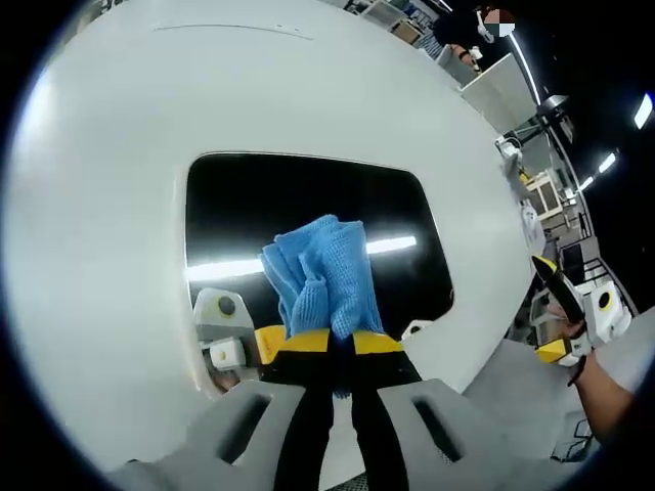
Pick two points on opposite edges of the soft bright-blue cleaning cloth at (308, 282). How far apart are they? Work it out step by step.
True size ≈ 5.6 cm
Opposite edges: (274, 289), (370, 271)
Size in pixels = √((370 - 274)² + (289 - 271)²) = 98 px
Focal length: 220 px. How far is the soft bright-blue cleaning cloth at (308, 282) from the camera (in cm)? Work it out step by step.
Depth = focal length × true size / size in pixels = 220 × 5.6 / 98 = 12.6 cm
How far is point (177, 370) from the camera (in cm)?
8.4
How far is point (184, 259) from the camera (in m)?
0.108
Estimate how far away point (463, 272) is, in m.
0.238
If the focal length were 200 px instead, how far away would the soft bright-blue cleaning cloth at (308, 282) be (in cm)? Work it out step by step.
Depth = focal length × true size / size in pixels = 200 × 5.6 / 98 = 11.4 cm
